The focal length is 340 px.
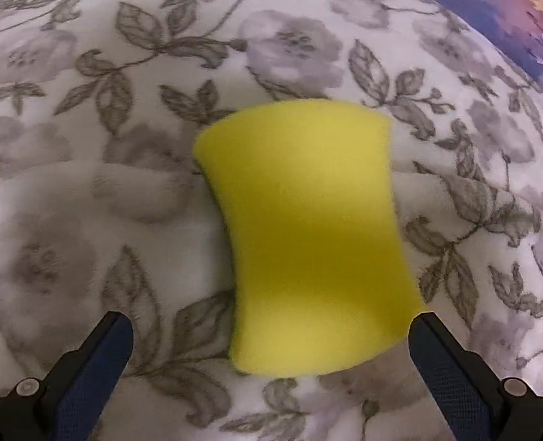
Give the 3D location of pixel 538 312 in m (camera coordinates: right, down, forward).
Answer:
(0.170, 0.058, 0.162)

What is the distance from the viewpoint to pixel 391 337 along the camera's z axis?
0.388ft

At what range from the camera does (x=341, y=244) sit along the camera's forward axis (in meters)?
0.115

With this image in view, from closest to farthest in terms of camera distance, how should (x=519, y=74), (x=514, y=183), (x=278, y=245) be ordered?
(x=278, y=245) < (x=514, y=183) < (x=519, y=74)

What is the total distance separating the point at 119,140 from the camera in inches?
6.00

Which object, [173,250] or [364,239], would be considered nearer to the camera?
[364,239]

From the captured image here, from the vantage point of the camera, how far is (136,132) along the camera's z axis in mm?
155

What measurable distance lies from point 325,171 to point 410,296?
57 millimetres

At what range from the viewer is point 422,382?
0.141 m

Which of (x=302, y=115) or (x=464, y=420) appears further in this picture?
(x=302, y=115)

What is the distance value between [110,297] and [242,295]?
6.3 cm

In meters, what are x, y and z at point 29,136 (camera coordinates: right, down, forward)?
(-0.129, -0.045, 0.144)

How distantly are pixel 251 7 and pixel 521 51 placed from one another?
247mm

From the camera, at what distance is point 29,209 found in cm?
13.4

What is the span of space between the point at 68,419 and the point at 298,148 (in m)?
0.108

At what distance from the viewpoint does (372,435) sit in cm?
13.0

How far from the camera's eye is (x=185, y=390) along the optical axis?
0.126 m
